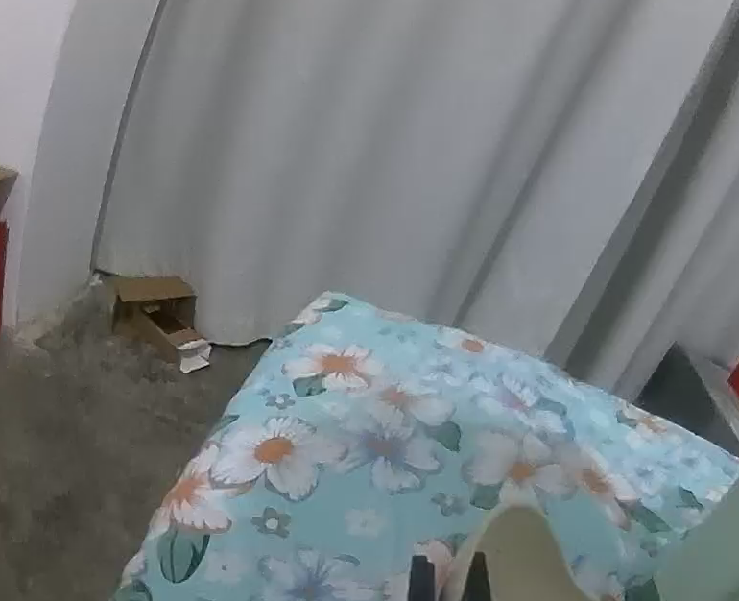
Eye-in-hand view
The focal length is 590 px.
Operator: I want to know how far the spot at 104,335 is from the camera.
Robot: Approximately 115.6 centimeters.
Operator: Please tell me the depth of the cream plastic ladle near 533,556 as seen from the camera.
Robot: Approximately 12.8 centimeters.
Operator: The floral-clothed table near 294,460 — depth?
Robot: Approximately 27.8 centimeters.
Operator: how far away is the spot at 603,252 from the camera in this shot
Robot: Approximately 105.6 centimeters.
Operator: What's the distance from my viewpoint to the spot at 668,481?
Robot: Approximately 36.5 centimeters.
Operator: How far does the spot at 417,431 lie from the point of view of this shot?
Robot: Approximately 32.6 centimeters.
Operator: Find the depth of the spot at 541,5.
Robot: Approximately 100.7 centimeters.
